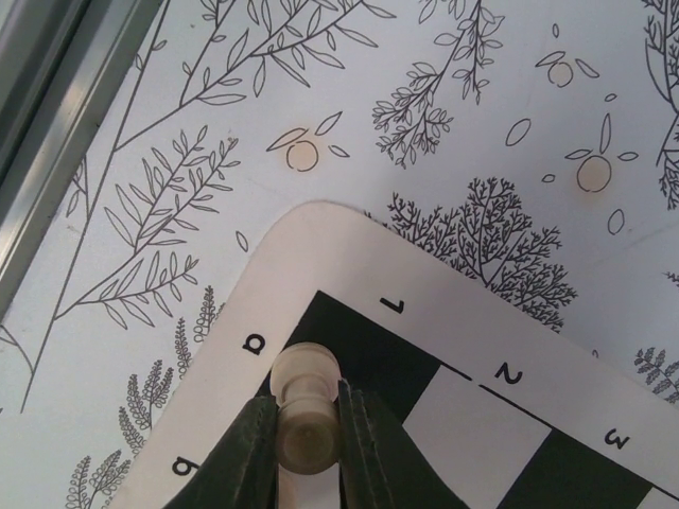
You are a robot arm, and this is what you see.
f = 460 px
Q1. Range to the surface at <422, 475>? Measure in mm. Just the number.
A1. 61

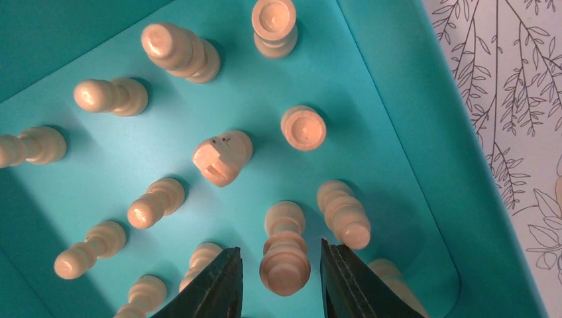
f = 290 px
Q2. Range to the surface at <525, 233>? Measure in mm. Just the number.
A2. 132

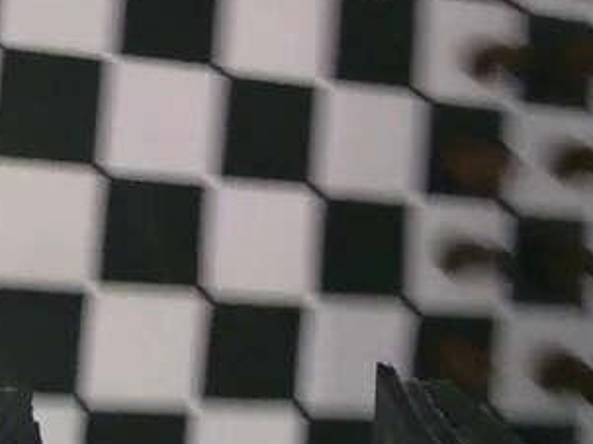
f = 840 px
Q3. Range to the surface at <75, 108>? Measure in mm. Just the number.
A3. 263

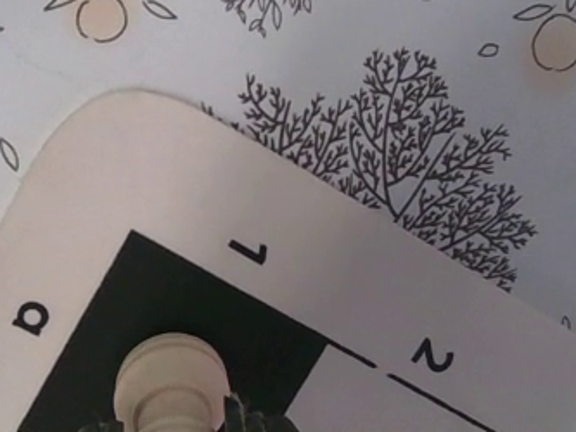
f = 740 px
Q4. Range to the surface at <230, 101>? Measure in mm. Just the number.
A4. 113

